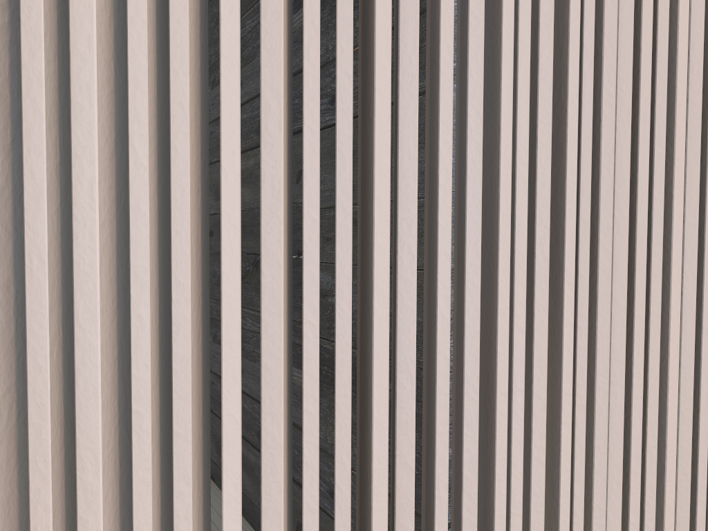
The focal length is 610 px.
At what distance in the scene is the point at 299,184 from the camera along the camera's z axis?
1.72m

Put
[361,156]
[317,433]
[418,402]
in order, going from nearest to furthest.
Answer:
[317,433], [361,156], [418,402]

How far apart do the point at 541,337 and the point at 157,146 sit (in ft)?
1.21

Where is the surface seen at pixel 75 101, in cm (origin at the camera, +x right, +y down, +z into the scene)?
(-17, -10, 37)

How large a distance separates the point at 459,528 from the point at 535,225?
0.91ft

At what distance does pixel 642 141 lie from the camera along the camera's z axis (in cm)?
62

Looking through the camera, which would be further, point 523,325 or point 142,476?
point 523,325

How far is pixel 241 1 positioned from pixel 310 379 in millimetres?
1957

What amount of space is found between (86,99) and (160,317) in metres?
0.14

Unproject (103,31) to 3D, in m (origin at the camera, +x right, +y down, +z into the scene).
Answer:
(-0.15, -0.14, 0.37)

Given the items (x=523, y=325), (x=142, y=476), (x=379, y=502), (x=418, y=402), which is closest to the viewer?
(x=142, y=476)

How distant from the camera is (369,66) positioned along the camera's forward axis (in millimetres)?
479

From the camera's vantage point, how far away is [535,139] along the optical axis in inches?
22.0

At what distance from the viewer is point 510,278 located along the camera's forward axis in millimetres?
552

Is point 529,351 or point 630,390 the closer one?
point 529,351

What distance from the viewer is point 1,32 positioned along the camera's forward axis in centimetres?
36

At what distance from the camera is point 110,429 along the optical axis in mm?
388

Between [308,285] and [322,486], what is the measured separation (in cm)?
131

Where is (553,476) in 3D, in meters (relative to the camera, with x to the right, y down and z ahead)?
(0.19, 0.21, 0.60)

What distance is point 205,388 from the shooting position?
447 mm

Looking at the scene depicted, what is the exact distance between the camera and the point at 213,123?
2399 millimetres

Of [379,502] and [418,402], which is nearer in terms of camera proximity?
[379,502]

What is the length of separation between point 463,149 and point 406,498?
11.6 inches
